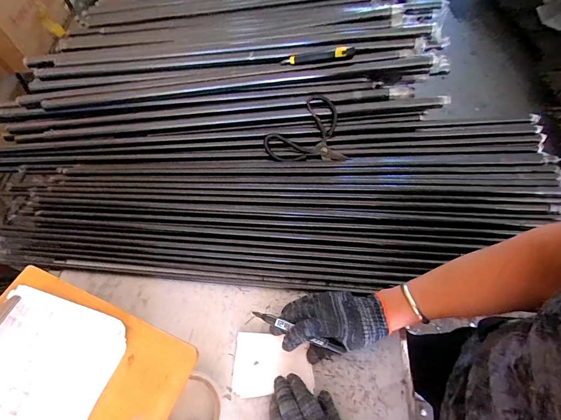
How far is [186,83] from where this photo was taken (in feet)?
2.35

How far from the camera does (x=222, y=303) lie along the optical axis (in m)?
0.53

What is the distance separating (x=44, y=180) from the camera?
0.64m

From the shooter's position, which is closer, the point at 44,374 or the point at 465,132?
the point at 44,374

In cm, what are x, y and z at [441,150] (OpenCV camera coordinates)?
(32.2, -11.9, 65.5)

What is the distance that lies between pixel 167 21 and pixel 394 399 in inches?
38.05

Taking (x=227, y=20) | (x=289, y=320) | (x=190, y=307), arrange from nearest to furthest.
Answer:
(x=289, y=320)
(x=190, y=307)
(x=227, y=20)

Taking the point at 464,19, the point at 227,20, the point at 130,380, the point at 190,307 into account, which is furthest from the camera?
the point at 464,19

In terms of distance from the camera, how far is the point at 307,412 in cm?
39.8

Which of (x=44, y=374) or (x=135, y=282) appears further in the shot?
(x=135, y=282)

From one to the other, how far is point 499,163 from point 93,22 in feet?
3.43

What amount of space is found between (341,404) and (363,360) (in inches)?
2.63

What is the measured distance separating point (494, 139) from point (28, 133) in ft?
3.24

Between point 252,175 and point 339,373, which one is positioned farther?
point 252,175

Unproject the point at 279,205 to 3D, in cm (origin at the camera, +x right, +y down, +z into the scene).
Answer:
(-0.2, -0.7, 56.9)

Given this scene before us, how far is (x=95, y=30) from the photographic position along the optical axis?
87.4 centimetres

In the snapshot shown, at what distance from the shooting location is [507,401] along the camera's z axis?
29.8 cm

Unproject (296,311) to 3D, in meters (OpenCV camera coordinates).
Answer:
(0.022, 0.144, 0.457)

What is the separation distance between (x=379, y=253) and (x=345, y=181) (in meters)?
0.14

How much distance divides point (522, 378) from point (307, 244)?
321mm

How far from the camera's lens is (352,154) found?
660 mm

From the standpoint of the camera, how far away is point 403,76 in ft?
2.39

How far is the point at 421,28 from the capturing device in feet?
2.37
